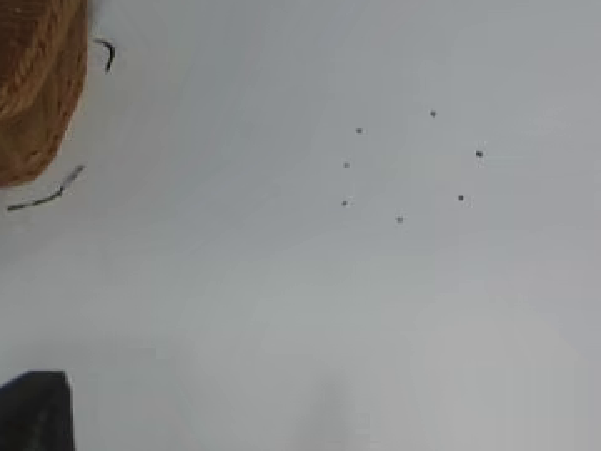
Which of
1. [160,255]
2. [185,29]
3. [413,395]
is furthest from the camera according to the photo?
[185,29]

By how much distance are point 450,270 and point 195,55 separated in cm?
24.4

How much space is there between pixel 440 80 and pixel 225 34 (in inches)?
6.07

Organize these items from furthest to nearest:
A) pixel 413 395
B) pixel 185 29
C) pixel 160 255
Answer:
pixel 185 29 > pixel 160 255 > pixel 413 395

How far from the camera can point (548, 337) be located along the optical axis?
1.325 ft

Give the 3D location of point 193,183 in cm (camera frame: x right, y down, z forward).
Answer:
(-6.1, -2.4, 50.1)

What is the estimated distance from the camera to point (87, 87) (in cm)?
56.8

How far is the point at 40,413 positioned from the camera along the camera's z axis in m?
0.112

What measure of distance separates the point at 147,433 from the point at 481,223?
20.0 cm

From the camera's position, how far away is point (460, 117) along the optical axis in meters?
0.508

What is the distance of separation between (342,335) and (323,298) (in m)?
0.024

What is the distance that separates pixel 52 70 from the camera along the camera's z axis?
1.652ft

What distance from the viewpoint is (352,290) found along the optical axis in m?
0.437

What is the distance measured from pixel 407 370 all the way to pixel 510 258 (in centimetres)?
8.5

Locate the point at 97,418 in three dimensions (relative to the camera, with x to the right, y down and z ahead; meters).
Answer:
(-0.093, 0.090, 0.411)

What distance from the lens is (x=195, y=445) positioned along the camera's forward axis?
39.4cm

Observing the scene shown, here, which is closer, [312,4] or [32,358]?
[32,358]

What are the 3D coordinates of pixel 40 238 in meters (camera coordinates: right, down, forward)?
(-0.142, 0.007, 0.489)

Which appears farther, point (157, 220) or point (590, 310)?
point (157, 220)

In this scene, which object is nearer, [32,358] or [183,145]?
[32,358]

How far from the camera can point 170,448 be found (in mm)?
396

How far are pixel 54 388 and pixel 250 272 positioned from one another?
0.338m

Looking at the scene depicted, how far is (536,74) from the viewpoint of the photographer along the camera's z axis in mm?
525
